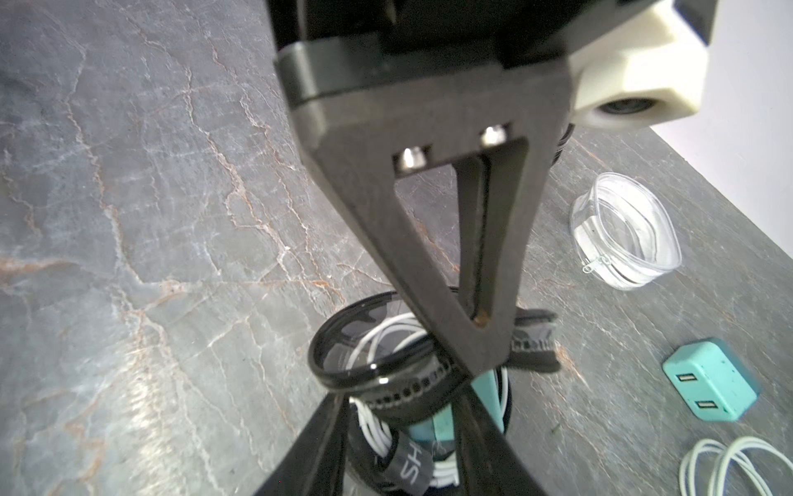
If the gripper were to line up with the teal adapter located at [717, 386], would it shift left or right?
right
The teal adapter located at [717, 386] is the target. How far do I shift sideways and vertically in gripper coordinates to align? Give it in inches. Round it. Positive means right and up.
[9, -3]
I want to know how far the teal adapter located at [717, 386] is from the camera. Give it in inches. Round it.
8
